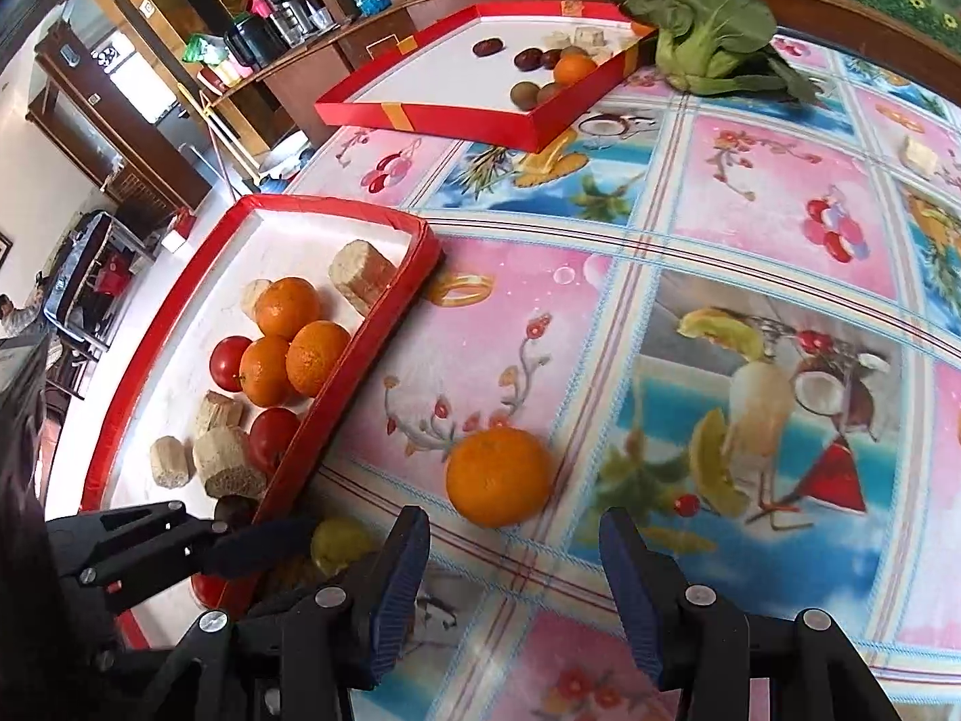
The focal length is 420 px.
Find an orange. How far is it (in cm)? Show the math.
Pixel: (498, 479)
Endpoints: (445, 488), (551, 465)
Apparent size = sqrt((551 - 445)^2 + (488 - 465)^2) = 108 px
Physical size ≈ 3.6 cm
Distance = focal length * physical size / apparent size = 420 * 3.6 / 108 = 14.0 cm
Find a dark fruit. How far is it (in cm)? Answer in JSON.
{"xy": [528, 59], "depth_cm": 25.3}
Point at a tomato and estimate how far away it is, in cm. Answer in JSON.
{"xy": [223, 366], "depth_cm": 18.5}
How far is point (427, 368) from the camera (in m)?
0.186
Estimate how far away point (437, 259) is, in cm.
19.7
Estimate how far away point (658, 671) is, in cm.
6.4
